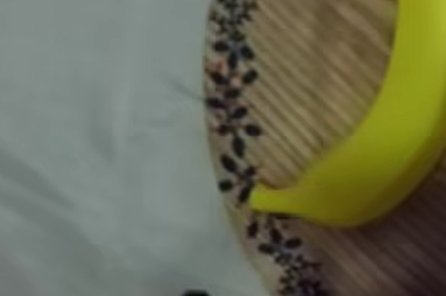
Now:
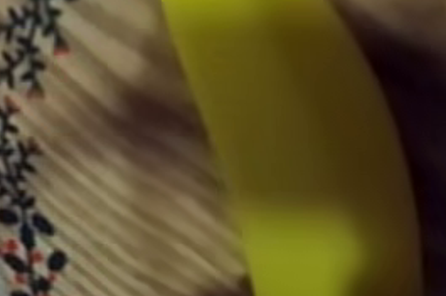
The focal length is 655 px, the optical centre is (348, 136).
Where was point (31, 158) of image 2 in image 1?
[250, 11]
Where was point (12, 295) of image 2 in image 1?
[208, 101]
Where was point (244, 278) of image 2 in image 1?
[371, 93]
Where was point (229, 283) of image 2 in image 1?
[360, 102]
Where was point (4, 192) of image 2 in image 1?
[224, 31]
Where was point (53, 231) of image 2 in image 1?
[253, 57]
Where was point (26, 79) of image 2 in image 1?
out of view
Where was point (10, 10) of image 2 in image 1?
out of view
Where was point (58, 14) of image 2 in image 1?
out of view
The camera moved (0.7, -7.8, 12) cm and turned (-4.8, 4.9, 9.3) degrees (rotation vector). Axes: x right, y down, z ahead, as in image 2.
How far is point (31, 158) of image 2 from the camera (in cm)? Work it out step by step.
Match in image 1: (250, 11)
Lens distortion: too large to triangulate
Depth by eye ≈ 16.6 cm
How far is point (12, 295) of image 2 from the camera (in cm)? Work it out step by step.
Match in image 1: (208, 101)
Lens distortion: too large to triangulate
Depth by eye ≈ 17.9 cm
